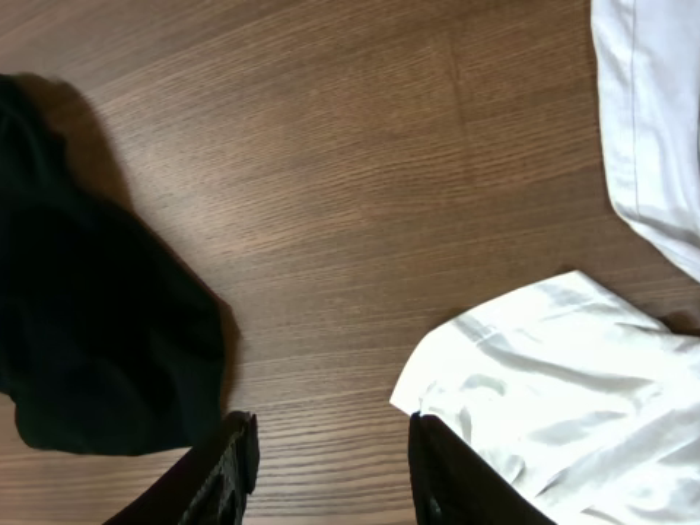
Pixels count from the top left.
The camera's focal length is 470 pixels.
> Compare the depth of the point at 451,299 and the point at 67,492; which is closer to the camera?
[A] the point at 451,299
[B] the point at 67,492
A
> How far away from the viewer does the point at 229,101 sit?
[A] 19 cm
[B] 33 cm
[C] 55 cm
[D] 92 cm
B
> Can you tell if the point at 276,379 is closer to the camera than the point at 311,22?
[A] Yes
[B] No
B
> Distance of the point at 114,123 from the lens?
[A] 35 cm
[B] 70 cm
A
